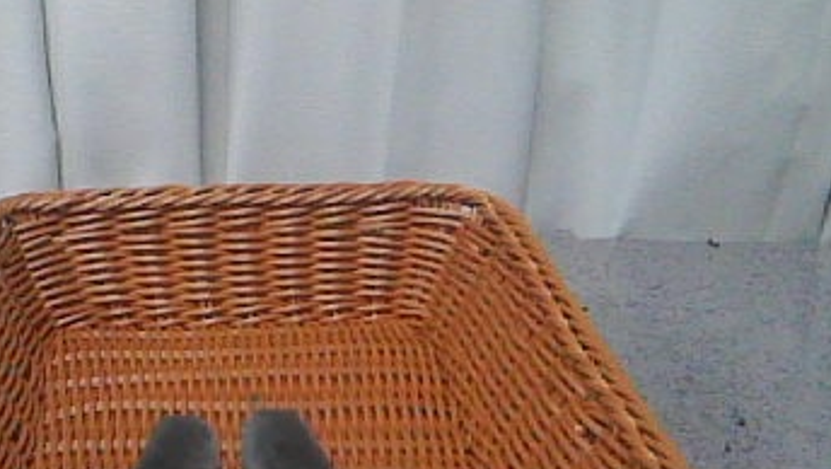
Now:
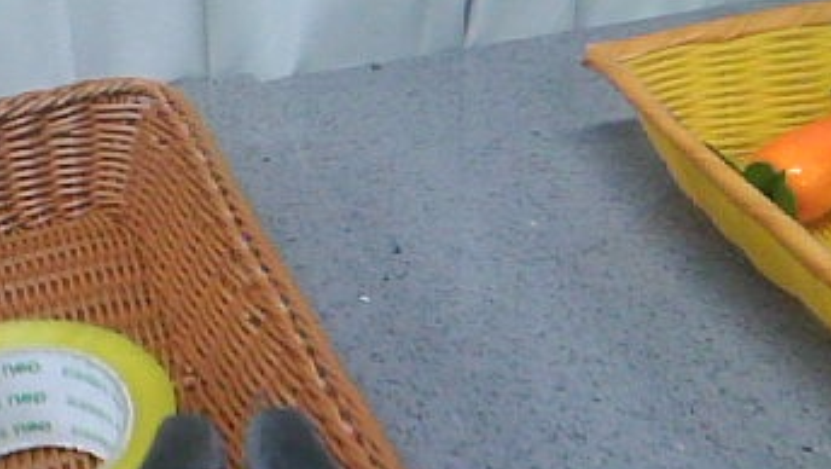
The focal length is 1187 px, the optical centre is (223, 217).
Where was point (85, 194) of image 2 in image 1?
[387, 300]
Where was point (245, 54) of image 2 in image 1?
[565, 208]
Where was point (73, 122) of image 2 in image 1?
[388, 220]
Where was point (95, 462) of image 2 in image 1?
out of view
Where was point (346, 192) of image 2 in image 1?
[677, 355]
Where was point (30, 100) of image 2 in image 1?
[347, 190]
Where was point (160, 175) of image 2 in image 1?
[478, 285]
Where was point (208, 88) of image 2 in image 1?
hidden
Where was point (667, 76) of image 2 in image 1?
out of view
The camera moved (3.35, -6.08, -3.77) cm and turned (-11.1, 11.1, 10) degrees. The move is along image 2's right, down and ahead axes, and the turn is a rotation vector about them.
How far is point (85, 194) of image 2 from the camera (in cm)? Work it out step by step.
Same point in image 1: (387, 300)
Lens distortion: small
Without the rotation = (387, 300) rotated by (11.1, -11.1, -10) degrees = (148, 60)
Shift in y = 60 - 194 = -134 px
Pixels from centre = 60 - 217 = -157 px
Depth = (focal length · move down - pixels from centre · move ahead) / shift = (1187 · (-6.08) - (-157) · (-3.77)) / (-134) = (-7216.96 - 591.89) / (-134) = -7808.85 / (-134) = 58.3 cm
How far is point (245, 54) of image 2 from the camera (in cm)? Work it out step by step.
Same point in image 1: (565, 208)
Lens distortion: small
Without the rotation = (565, 208) rotated by (11.1, -11.1, -10) degrees = (305, -60)
Shift in y = -60 - 54 = -114 px
Pixels from centre = -60 - 217 = -277 px
Depth = (focal length · move down - pixels from centre · move ahead) / shift = (1187 · (-6.08) - (-277) · (-3.77)) / (-114) = (-7216.96 - 1044.29) / (-114) = -8261.25 / (-114) = 72.5 cm
